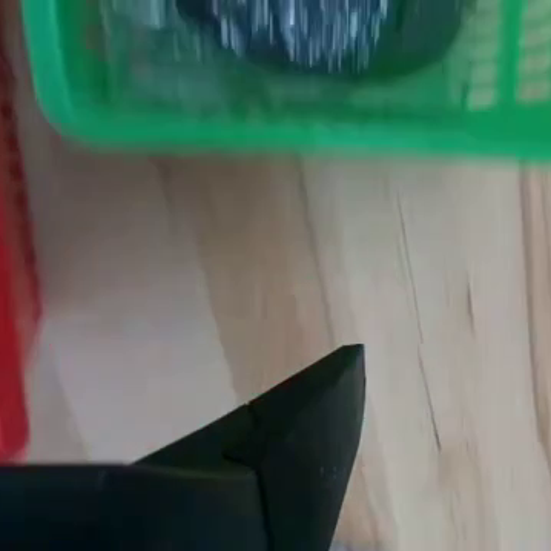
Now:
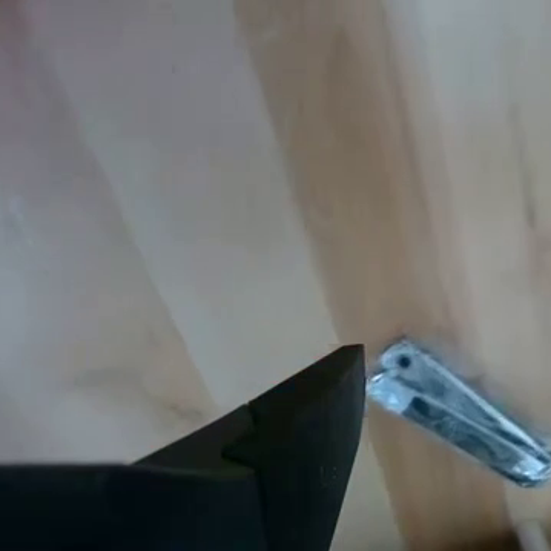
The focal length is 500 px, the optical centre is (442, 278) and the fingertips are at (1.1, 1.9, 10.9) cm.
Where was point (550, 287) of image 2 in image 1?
[453, 492]
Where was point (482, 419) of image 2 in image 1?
out of view
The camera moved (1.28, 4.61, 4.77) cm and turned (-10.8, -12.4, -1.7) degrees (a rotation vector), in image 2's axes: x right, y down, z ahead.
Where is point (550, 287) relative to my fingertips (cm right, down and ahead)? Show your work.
In image 1: (453, 492)
Lens distortion: small
Corrected for the turn = (453, 492) rotated by (10.8, 12.4, 1.7) degrees = (555, 393)
Parallax in y = 393 - 287 = 106 px
Pixels from centre = 393 - 278 = 115 px
Depth = (focal length * move down - pixels from centre * move ahead) / parallax = (500 * 4.61 - 115 * 4.77) / 106 = (2305 - 548.55) / 106 = 1756.45 / 106 = 16.6 cm
Right of the camera = (x - centre x) * depth / focal length = (550 - 442) * 16.6 / 500 = 3.6 cm
Down from the camera = (y - centre y) * depth / focal length = (287 - 278) * 16.6 / 500 = 0.3 cm
From the fingertips = (right, down, depth) - fingertips = (3.6, 0.3, 16.6) - (1.1, 1.9, 10.9) = (2.5, -1.6, 5.7) cm
Would closing now pinch that exact spot? no
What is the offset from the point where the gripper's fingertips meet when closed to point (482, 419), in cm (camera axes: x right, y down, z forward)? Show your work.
In image 1: out of view, so can't triangulate
Depth ≈ 17.2 cm
Right of the camera = (x - centre x) * depth / focal length = (482 - 442) * 17.2 / 500 = 1.4 cm
Down from the camera = (y - centre y) * depth / focal length = (419 - 278) * 17.2 / 500 = 4.9 cm
From the fingertips = (right, down, depth) - fingertips = (1.4, 4.9, 17.2) - (1.1, 1.9, 10.9) = (0.3, 3.0, 6.3) cm
Would closing now pinch that exact spot? no
